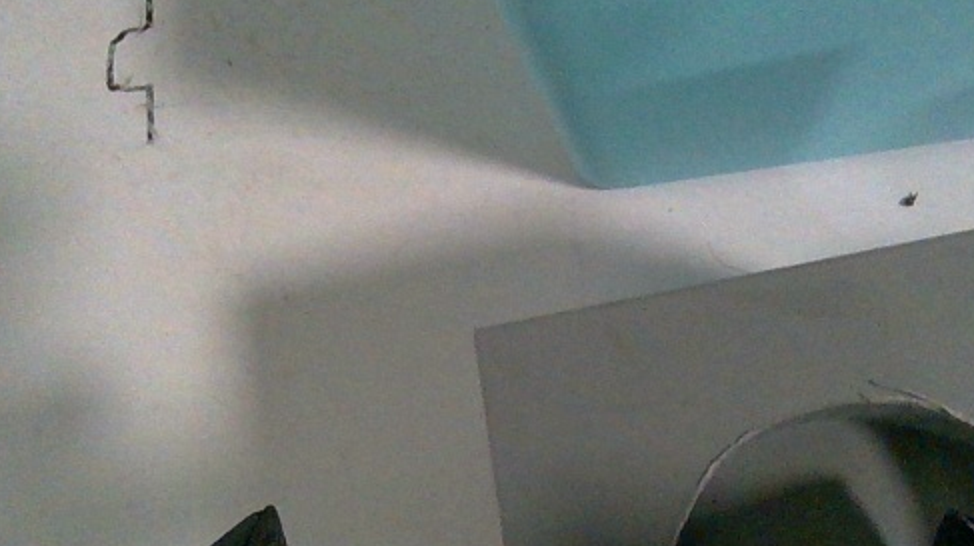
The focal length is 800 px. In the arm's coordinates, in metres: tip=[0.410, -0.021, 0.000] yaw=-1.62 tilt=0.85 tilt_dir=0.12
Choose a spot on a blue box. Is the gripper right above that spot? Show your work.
Blue box: pixel (717, 19)
Going straight down, the gripper lands at: (589, 520)
Offset right in the image ≈ 0.020 m
Offset up in the image ≈ 0.075 m
Image right, in the arm's axes = (cos(yaw), sin(yaw)) = (cos(-1.62), sin(-1.62)) = (-0.049, -0.999)
Image up, in the arm's axes = (-sin(yaw), cos(yaw)) = (0.999, -0.049)
Move = offset right × image right + offset up × image up = 0.020 × (-0.049, -0.999) + 0.075 × (0.999, -0.049) = (0.074, -0.024) m
New position = tip + move = (0.410, -0.021) + (0.074, -0.024) = (0.484, -0.045) m
Length of the move = √(0.074² + (-0.024)²) = 0.078 m
Lined up (within 0.02 m)? 0.078 ≥ 0.02, so no
